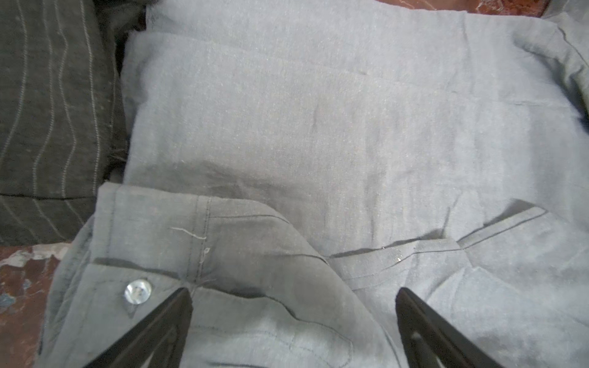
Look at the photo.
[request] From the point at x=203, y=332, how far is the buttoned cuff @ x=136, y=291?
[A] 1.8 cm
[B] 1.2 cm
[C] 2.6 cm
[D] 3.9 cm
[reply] [D] 3.9 cm
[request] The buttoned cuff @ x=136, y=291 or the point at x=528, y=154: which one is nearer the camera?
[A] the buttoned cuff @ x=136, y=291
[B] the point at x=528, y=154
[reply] [A] the buttoned cuff @ x=136, y=291
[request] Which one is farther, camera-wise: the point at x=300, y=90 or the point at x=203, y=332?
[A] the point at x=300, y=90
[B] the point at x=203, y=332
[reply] [A] the point at x=300, y=90
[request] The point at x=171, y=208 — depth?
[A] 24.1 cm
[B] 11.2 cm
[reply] [B] 11.2 cm
